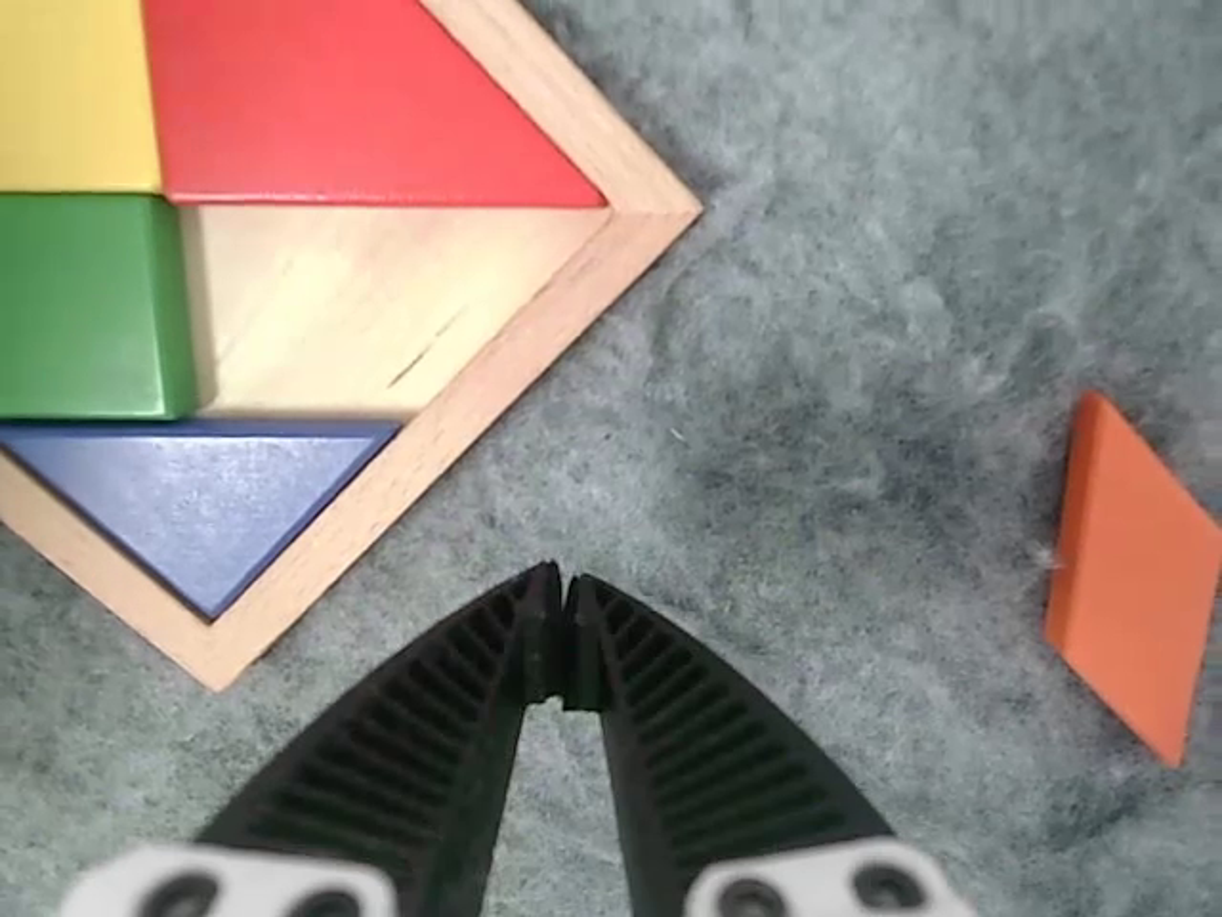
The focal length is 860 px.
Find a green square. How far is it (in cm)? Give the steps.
Position in the image: (96, 310)
Endpoints: (98, 195), (98, 419)
Span in the image = 419 - 195 = 224 px
Real span ≈ 3.5 cm
Distance from the camera = focal length * real span / span in the image = 860 * 3.5 / 224 = 13.4 cm
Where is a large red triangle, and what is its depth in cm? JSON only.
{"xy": [287, 100], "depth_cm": 13.0}
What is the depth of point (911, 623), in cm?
16.2
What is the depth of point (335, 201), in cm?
13.4
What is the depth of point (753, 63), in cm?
13.8
